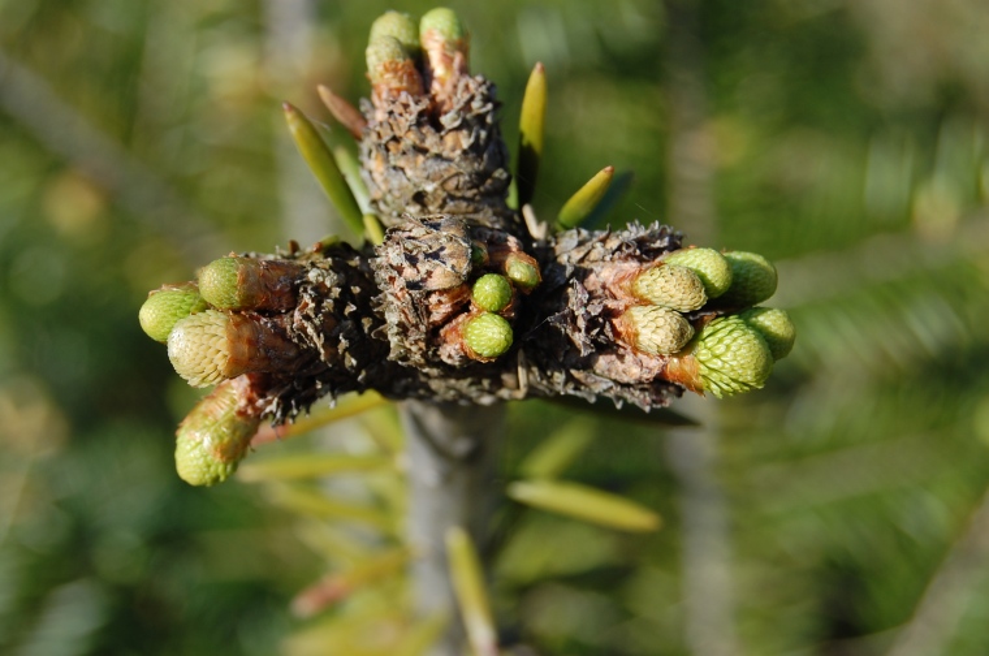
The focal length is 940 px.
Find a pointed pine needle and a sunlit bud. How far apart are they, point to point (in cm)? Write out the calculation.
Pointed pine needle: at (584, 504), depth ~ 10.1 cm
Sunlit bud: at (225, 348), depth ~ 6.1 cm
Offset across the image ~ 3.2 cm
Depth offset = 10.1 - 6.1 = 4.0 cm
Total distance = sqrt(offset across the image**2 + depth offset**2) = sqrt(3.2**2 + 4.0**2) = 5.1 cm
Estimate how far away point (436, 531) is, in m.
0.10
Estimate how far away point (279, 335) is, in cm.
6.5
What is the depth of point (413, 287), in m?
0.07
